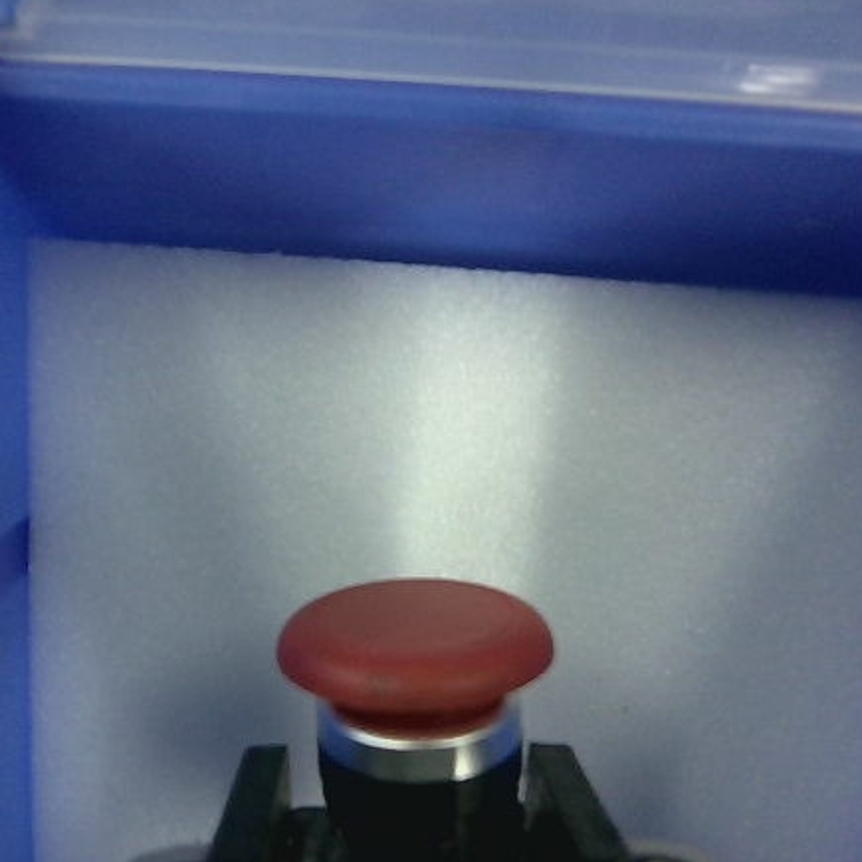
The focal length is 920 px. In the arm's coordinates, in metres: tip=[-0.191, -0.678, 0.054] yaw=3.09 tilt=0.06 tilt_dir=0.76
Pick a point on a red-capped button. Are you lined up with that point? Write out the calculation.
Red-capped button: pixel (405, 654)
Spot straight below the gripper: (404, 799)
Gap right in the image ≈ 0.000 m
Gap up in the image ≈ 0.035 m
Image right, in the arm's axes = (cos(yaw), sin(yaw)) = (cos(3.09), sin(3.09)) = (-0.999, 0.052)
Image up, in the arm's axes = (-sin(yaw), cos(yaw)) = (-0.052, -0.999)
Move = gap right · image right + gap up · image up = 0.000 · (-0.999, 0.052) + 0.035 · (-0.052, -0.999) = (-0.002, -0.035) m
New position = tip + move = (-0.191, -0.678) + (-0.002, -0.035) = (-0.193, -0.713) m
Distance to move = √((-0.002)² + (-0.035)²) = 0.035 m
Lined up (within 0.02 m)? 0.035 ≥ 0.02, so no
